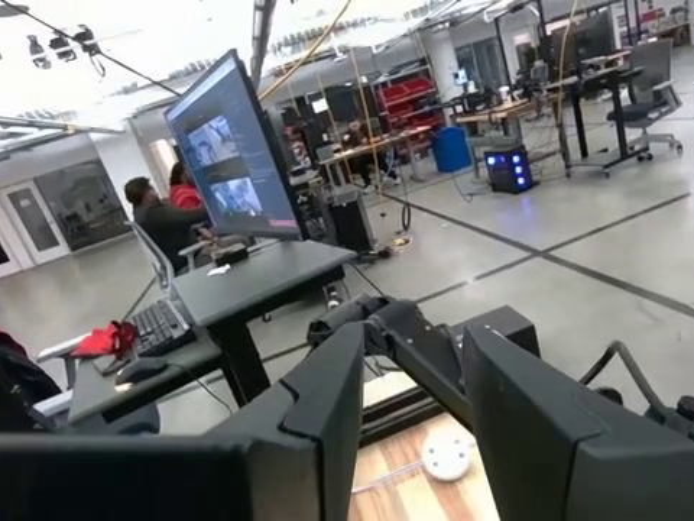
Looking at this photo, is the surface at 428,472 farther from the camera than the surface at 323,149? No.
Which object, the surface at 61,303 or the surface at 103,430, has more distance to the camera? The surface at 61,303.
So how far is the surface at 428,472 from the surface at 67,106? ~5.48 m.
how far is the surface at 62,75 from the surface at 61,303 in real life ~2.25 m.
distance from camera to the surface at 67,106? ~4.88 m.
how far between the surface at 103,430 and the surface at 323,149 ~4.62 m.
